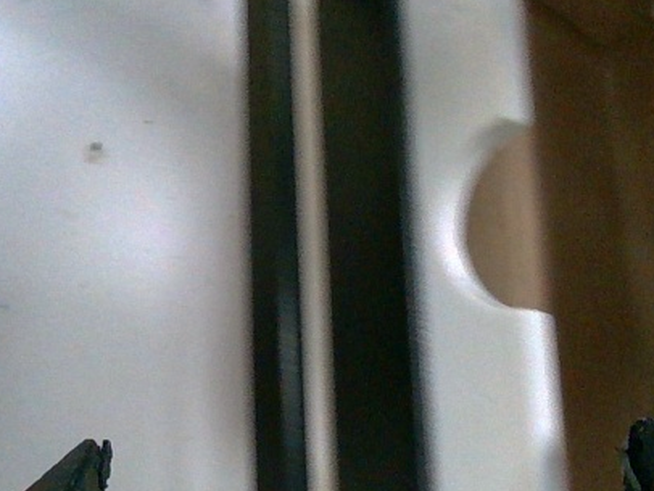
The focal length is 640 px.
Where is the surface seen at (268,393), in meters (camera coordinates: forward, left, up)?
(0.128, 0.012, -0.030)

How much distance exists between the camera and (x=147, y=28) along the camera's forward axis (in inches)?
12.94

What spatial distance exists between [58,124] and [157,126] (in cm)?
5.1

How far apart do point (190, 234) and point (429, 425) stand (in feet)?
0.711

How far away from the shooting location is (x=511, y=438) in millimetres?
117

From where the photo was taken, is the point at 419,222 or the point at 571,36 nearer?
the point at 419,222

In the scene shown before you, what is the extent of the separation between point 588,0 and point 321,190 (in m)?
0.205

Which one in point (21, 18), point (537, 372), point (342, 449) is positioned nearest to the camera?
point (537, 372)

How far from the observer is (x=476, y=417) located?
4.81 inches

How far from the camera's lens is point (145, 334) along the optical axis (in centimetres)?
29.2

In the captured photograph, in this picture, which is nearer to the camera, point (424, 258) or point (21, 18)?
point (424, 258)

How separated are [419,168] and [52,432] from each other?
19.9cm

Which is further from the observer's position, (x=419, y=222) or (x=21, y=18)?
(x=21, y=18)

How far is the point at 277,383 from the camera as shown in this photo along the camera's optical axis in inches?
4.99

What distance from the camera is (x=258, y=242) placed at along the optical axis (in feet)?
0.453

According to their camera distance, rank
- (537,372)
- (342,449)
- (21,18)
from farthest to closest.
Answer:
(21,18) → (342,449) → (537,372)

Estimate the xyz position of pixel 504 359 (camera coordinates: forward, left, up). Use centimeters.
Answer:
(12.1, -3.3, -2.2)

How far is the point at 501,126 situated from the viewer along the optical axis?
0.427ft

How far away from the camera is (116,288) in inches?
11.30

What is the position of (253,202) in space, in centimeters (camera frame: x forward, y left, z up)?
(14.0, 1.6, 0.9)

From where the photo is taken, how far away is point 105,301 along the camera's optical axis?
0.282 meters

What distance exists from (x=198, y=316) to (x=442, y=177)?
0.204 meters
